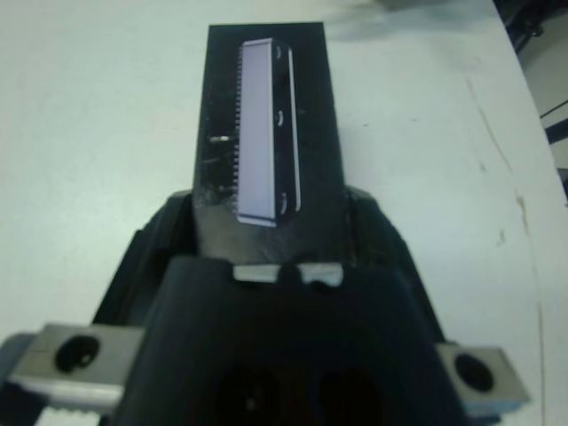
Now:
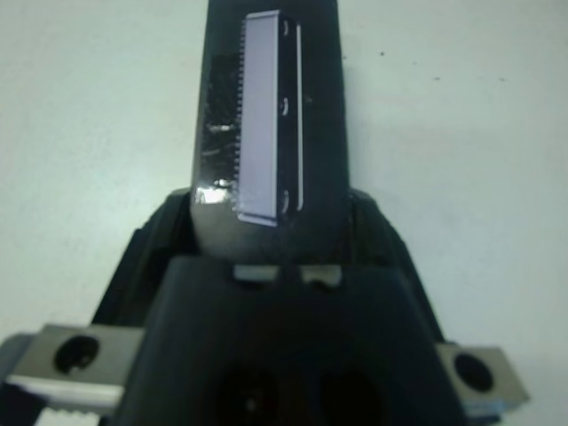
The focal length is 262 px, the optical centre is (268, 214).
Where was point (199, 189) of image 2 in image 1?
moved
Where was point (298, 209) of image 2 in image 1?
moved
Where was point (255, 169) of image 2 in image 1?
moved
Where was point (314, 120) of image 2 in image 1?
moved
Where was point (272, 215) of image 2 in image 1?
moved
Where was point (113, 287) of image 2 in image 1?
on the gripper
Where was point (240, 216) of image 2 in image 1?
moved
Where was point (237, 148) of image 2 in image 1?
moved
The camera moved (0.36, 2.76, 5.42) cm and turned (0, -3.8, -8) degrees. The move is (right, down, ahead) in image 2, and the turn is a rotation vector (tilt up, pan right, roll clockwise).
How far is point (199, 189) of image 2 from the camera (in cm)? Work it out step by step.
Same point in image 1: it moved, so can't triangulate
Depth by eye ≈ 9.5 cm
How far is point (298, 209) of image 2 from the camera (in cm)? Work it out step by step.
Same point in image 1: it moved, so can't triangulate
Depth by eye ≈ 8.9 cm
